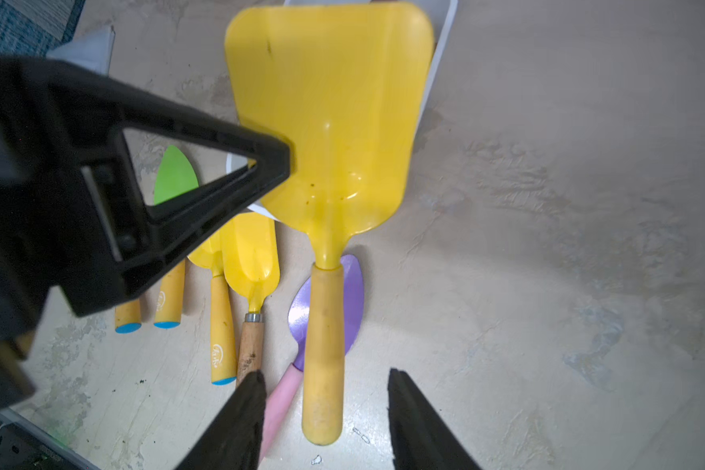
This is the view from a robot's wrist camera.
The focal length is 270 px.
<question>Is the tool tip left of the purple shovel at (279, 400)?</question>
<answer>no</answer>
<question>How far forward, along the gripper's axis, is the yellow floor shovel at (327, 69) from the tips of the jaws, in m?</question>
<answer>Estimated 0.06 metres.</answer>
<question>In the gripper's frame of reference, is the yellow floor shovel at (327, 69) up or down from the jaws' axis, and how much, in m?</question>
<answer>Move 0.10 metres up.</answer>
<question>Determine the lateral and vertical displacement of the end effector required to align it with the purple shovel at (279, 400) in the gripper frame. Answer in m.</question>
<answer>It's 0.04 metres left and 0.16 metres down in the gripper's frame.</answer>
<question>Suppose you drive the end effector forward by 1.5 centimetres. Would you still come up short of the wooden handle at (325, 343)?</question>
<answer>yes</answer>
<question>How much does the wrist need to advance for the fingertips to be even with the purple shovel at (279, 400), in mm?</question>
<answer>Estimated 101 millimetres.</answer>
